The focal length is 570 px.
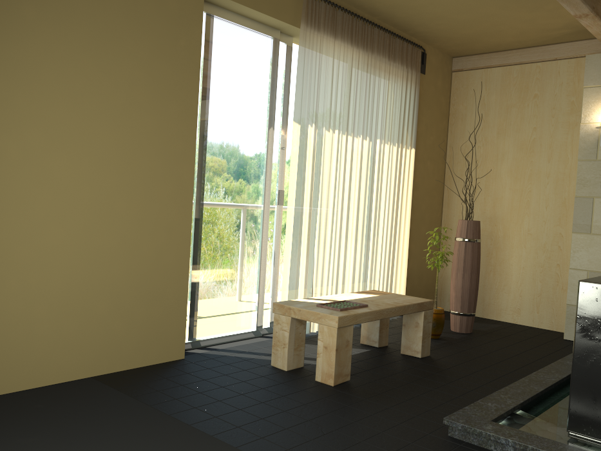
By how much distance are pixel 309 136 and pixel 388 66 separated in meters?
1.27

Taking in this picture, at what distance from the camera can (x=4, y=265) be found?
276 centimetres

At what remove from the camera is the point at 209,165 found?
388 cm

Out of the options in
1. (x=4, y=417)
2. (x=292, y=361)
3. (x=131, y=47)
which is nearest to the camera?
(x=4, y=417)

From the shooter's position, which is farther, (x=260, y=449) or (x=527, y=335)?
(x=527, y=335)

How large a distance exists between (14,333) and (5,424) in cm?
52

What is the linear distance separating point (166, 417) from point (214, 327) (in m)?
1.38

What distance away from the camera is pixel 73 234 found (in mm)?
3013

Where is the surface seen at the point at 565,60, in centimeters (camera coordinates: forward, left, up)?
(525, -243, 151)

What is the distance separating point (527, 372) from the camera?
379 centimetres

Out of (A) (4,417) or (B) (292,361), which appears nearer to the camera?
(A) (4,417)

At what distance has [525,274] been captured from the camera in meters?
5.46

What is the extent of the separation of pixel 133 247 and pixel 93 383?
77 centimetres

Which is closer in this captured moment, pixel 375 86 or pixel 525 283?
pixel 375 86

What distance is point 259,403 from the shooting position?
2903 millimetres

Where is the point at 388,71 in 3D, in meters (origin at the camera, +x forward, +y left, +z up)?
(5.06, -0.78, 1.36)

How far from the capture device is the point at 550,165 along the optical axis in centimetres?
533

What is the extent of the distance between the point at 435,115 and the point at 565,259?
6.12 feet

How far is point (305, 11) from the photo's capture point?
418 centimetres

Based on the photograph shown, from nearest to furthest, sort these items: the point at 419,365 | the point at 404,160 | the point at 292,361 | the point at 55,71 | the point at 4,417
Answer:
the point at 4,417, the point at 55,71, the point at 292,361, the point at 419,365, the point at 404,160

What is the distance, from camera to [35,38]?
2.80 meters

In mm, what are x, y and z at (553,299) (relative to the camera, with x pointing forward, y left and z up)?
(5292, -2343, -689)

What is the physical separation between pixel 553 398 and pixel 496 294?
8.16 ft
